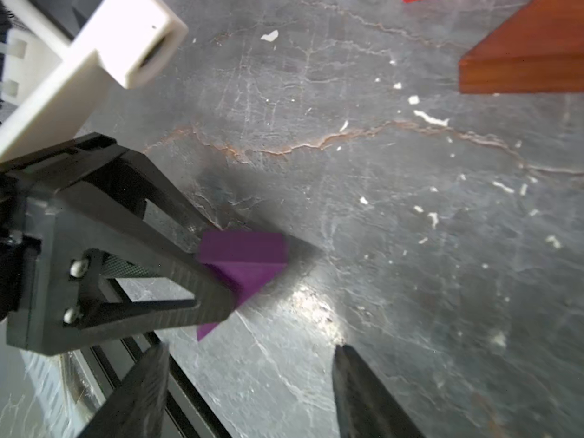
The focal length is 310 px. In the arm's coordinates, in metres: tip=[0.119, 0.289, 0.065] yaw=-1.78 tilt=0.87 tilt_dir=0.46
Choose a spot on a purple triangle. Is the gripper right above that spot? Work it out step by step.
Purple triangle: pixel (243, 262)
Going straight down, the gripper lands at: (327, 323)
Gap right in the picture ≈ -0.024 m
Gap up in the picture ≈ 0.026 m
Picture right, in the arm's axes = (cos(yaw), sin(yaw)) = (cos(-1.78), sin(-1.78)) = (-0.208, -0.978)
Picture up, in the arm's axes = (-sin(yaw), cos(yaw)) = (0.978, -0.208)
Move = gap right × picture right + gap up × picture up = -0.024 × (-0.208, -0.978) + 0.026 × (0.978, -0.208) = (0.030, 0.018) m
New position = tip + move = (0.119, 0.289) + (0.030, 0.018) = (0.149, 0.307) m
Length of the move = √(0.030² + 0.018²) = 0.035 m
Lined up (within 0.02 m)? 0.035 ≥ 0.02, so no
